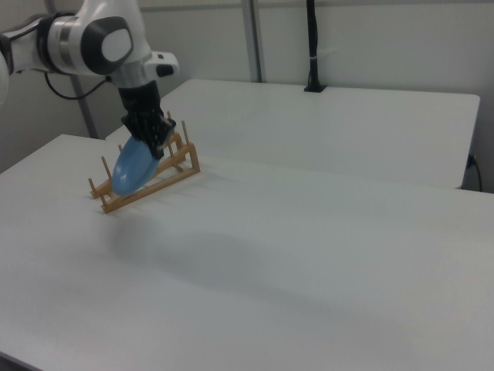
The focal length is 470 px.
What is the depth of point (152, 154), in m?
1.014
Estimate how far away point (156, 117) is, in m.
0.937
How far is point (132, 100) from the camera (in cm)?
90.5
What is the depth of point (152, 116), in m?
0.939
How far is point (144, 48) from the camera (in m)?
0.866
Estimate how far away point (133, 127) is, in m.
0.993
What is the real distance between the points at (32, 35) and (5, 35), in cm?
4.7
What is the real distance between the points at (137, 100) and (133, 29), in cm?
13.5
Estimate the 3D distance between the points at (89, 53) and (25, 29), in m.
0.127
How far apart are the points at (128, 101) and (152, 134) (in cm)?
8.8
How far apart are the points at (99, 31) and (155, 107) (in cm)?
20.7
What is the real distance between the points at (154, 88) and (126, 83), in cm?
6.1
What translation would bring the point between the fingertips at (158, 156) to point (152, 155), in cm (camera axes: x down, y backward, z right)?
-0.1, 0.9, -1.2
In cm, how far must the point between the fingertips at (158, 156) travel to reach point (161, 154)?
1.9
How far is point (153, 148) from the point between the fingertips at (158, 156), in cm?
3.0
